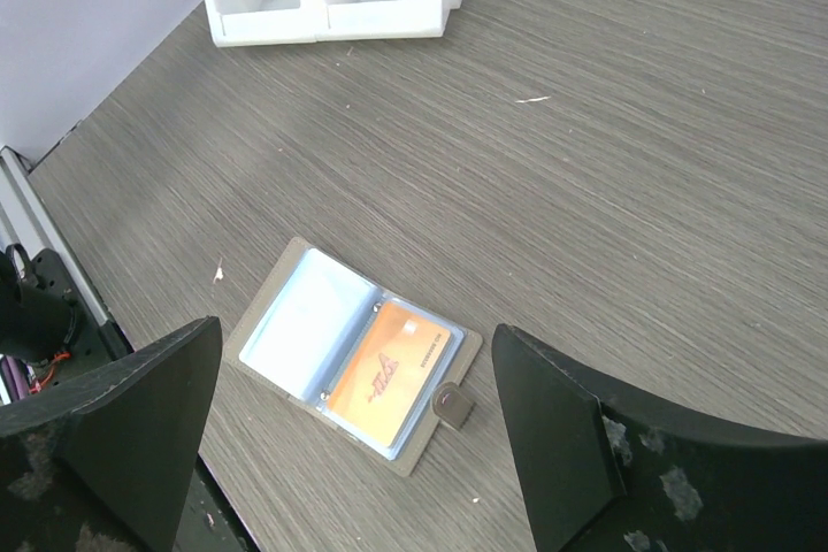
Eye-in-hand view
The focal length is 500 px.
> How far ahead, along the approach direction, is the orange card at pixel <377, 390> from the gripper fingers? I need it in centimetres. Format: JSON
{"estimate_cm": 7.1}
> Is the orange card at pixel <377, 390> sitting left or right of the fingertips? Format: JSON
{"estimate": "right"}
